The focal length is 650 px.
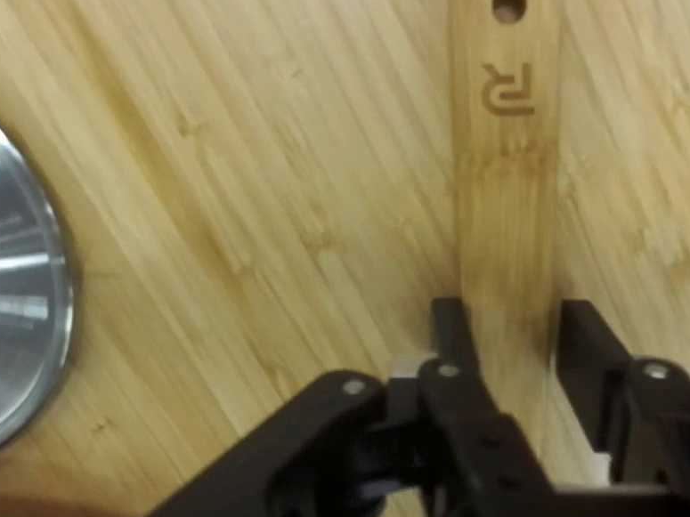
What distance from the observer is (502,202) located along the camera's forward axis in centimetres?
15.0

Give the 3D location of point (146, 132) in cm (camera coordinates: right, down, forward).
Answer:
(-4.9, -3.1, 16.7)

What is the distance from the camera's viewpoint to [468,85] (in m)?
0.14

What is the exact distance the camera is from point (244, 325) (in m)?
0.18

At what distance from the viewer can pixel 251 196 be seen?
0.17m

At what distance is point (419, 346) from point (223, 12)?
0.10m

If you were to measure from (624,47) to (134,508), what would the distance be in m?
0.18

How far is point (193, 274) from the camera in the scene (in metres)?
0.18

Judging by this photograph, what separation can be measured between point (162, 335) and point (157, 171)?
0.04m

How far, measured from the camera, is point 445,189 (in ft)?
0.54

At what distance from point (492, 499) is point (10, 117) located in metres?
0.15

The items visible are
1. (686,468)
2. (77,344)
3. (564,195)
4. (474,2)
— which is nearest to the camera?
(686,468)

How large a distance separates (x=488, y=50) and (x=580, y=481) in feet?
0.41

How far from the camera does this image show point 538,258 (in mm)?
154

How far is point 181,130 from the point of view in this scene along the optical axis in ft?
0.55

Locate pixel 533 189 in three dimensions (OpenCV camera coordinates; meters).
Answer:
(0.044, -0.016, 0.148)

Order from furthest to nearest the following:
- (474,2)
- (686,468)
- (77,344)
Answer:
(77,344), (474,2), (686,468)

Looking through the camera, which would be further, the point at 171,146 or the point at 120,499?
the point at 120,499

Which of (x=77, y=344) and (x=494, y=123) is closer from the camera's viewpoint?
(x=494, y=123)

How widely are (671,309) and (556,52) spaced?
0.251 ft

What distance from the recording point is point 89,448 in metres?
0.19

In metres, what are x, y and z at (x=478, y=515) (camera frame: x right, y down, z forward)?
(0.017, 0.032, 0.080)
